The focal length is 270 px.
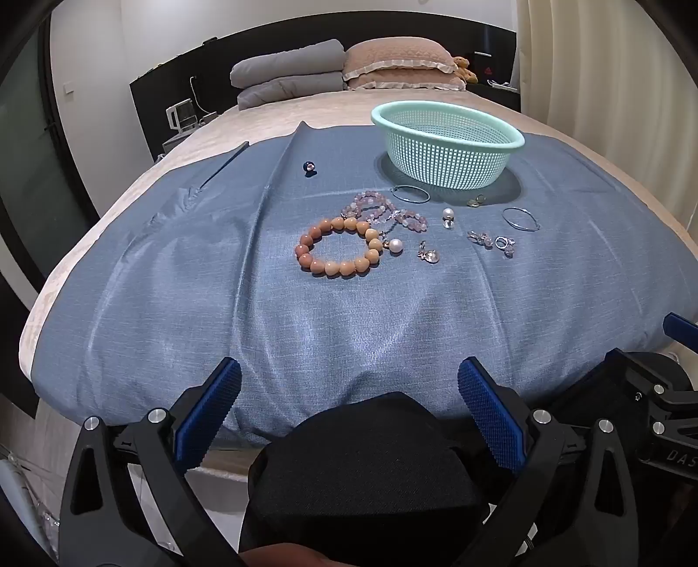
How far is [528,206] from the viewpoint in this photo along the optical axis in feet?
0.818

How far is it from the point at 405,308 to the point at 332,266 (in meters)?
0.064

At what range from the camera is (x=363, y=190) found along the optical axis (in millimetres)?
288

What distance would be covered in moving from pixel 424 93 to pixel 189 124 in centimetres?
138.4

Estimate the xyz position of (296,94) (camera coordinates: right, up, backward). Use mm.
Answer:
(-258, 958, -1095)

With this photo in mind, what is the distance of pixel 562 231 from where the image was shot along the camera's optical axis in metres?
0.216

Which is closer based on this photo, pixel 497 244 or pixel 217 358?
pixel 217 358

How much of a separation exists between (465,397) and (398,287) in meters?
0.108

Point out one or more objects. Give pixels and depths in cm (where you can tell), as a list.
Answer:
- orange beaded bracelet (339, 253)
- blue cloth (218, 283): 21.3 cm

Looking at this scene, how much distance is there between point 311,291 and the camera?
20.1 centimetres

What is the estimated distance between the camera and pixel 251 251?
0.755 feet

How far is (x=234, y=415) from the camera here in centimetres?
15.3

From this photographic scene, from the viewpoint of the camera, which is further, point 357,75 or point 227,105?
point 227,105

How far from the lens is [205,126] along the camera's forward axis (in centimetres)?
93.0

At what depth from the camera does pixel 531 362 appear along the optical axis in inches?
5.90

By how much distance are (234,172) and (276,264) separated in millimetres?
271

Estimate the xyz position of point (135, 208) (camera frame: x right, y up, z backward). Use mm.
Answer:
(-399, 142, -375)

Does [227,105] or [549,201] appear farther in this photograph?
[227,105]
